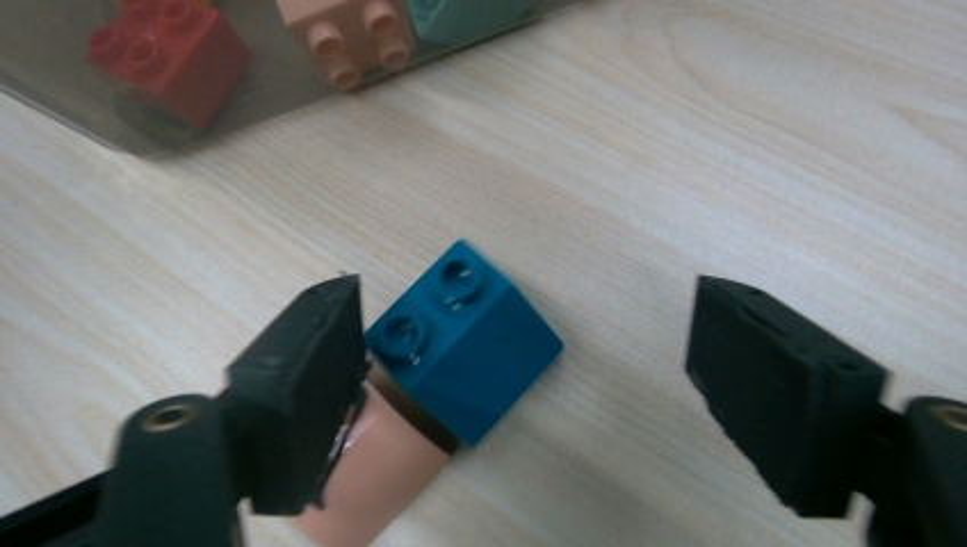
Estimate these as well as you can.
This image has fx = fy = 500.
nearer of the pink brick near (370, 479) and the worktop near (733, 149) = pink brick
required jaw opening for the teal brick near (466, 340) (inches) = 1.4
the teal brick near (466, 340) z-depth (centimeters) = 10.4
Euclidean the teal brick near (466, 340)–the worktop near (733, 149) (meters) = 0.098
